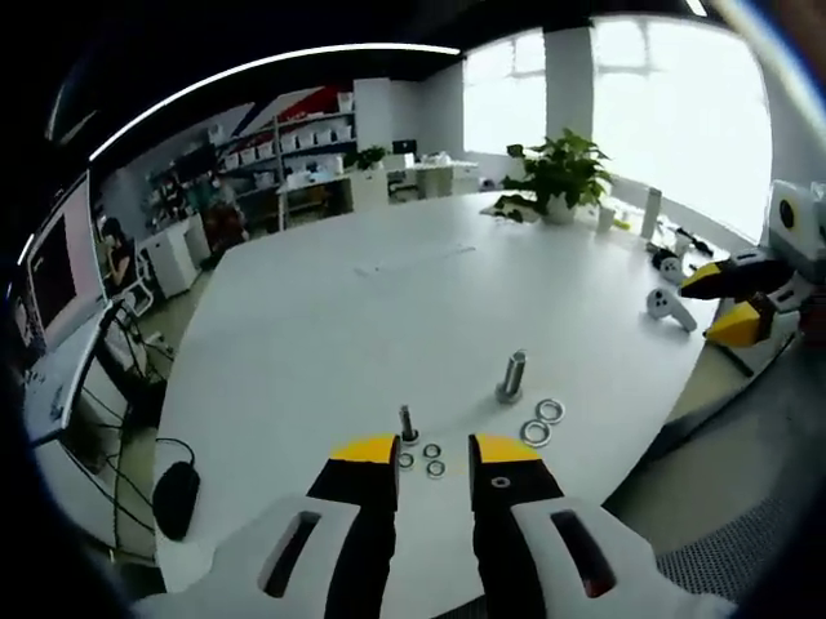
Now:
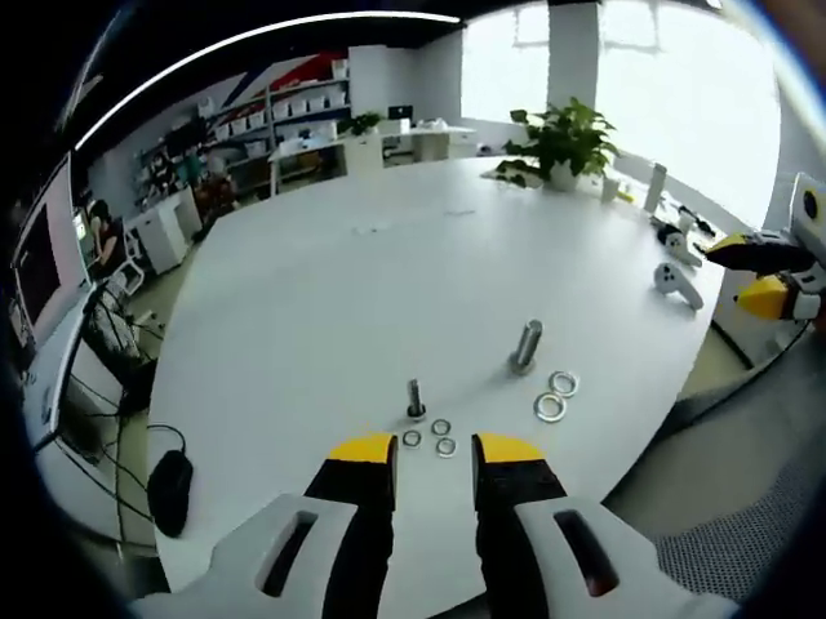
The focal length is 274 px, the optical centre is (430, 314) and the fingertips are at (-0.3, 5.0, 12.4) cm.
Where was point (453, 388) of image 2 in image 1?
[444, 415]
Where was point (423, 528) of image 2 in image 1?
[417, 540]
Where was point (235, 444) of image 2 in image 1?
[240, 458]
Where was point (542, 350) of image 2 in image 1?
[529, 379]
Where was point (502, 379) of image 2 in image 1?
[491, 407]
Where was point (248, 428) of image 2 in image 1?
[252, 445]
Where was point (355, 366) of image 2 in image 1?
[354, 394]
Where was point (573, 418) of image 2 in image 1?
[558, 443]
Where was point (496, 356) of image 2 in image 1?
[486, 385]
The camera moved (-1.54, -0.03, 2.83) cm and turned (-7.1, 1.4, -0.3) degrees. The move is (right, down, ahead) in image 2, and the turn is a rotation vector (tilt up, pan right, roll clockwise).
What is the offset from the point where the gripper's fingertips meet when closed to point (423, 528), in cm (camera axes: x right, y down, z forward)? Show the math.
Match in image 1: (417, 540)
Lens distortion: too large to triangulate
Depth: about 17.7 cm
Right of the camera: about -0.6 cm
Down from the camera: about 17.9 cm
From the fingertips = (right, down, depth) - fingertips = (-0.6, 17.9, 17.7) - (-0.3, 5.0, 12.4) = (-0.3, 12.9, 5.3) cm
Between the fingers? no
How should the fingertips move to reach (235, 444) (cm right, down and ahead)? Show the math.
Match in image 1: (240, 458)
Lens distortion: too large to triangulate
Depth: about 22.0 cm
Right of the camera: about -21.7 cm
Down from the camera: about 14.4 cm
From the fingertips = (right, down, depth) - fingertips = (-21.7, 14.4, 22.0) - (-0.3, 5.0, 12.4) = (-21.4, 9.4, 9.6) cm
Between the fingers? no
